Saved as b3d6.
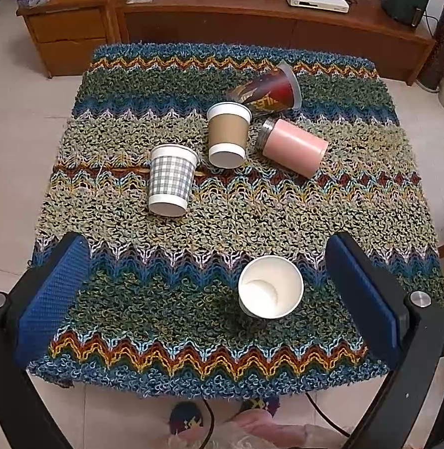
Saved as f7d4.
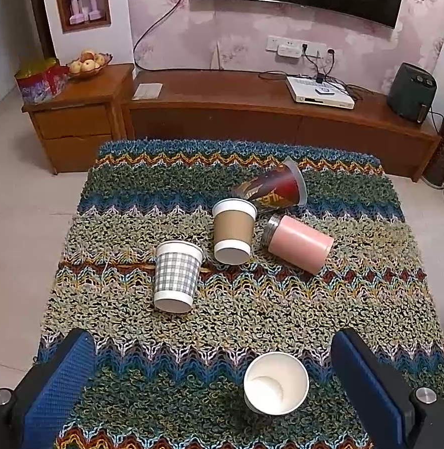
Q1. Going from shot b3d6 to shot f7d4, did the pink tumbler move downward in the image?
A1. Yes

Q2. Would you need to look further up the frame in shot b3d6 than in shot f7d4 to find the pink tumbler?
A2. Yes

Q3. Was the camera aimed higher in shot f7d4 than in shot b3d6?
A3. Yes

